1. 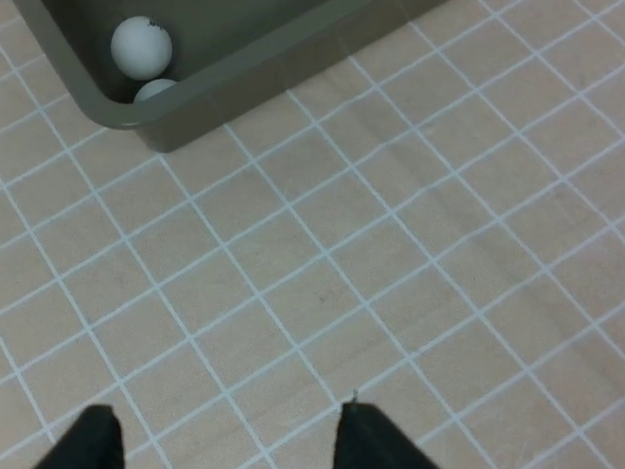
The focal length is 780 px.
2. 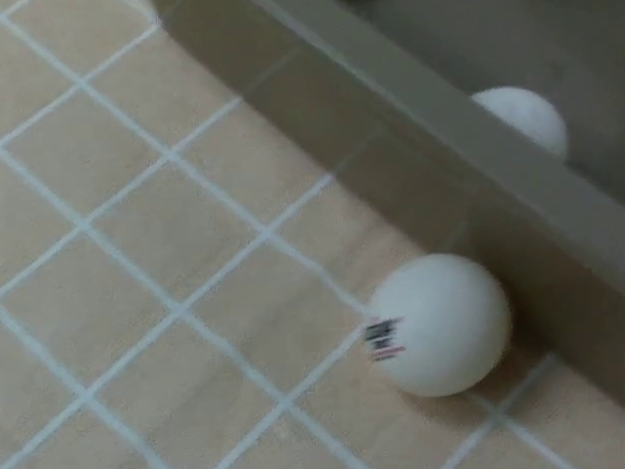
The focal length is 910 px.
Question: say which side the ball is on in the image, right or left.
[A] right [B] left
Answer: [A]

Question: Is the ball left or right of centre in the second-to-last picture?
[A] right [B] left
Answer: [B]

